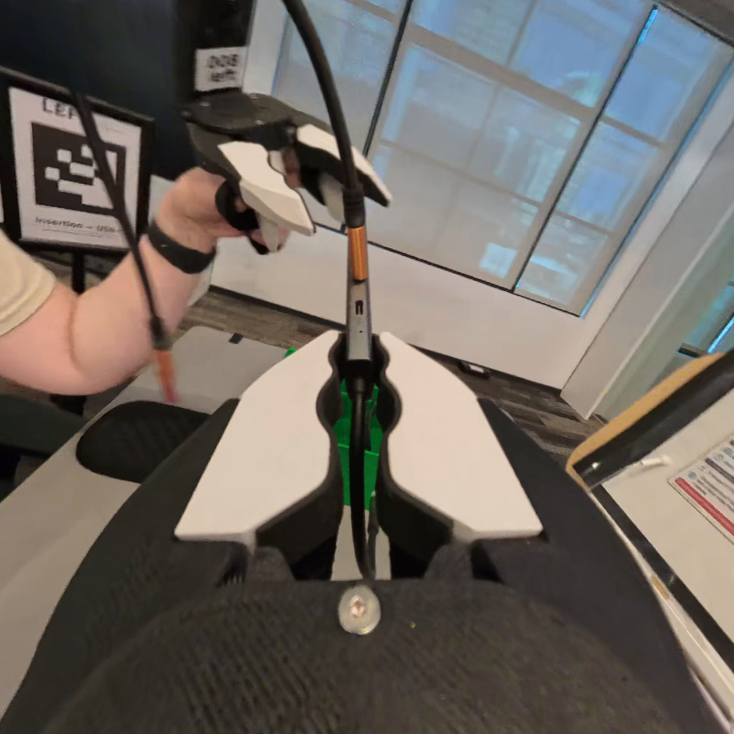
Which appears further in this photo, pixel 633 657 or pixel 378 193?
pixel 378 193

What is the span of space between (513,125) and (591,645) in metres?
3.302

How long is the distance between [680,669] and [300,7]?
154 millimetres

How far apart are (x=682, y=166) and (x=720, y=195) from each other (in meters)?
0.350

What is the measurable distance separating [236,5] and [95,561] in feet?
0.992

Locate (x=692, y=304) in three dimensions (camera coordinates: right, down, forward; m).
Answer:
(2.603, -0.503, 2.911)

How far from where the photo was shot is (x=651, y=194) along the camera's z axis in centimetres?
287.9

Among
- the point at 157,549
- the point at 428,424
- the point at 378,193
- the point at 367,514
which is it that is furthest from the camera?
the point at 367,514

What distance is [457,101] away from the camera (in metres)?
2.520

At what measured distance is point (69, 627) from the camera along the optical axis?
52 mm

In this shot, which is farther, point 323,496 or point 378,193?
point 378,193

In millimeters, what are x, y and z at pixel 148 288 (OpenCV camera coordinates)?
(-210, -75, 343)

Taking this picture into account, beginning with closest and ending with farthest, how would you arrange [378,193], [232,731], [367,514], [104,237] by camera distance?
1. [232,731]
2. [378,193]
3. [367,514]
4. [104,237]

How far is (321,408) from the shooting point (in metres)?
0.094

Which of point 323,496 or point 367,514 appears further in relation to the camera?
point 367,514

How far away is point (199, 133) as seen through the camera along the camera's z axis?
0.787ft

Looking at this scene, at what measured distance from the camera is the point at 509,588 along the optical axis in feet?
0.186

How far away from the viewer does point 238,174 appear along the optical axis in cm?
22.1

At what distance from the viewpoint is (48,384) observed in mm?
394

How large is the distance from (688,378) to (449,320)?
2812 millimetres

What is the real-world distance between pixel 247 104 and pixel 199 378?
451 millimetres

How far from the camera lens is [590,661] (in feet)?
0.153

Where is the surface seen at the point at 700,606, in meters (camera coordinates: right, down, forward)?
(0.274, 0.197, 0.306)
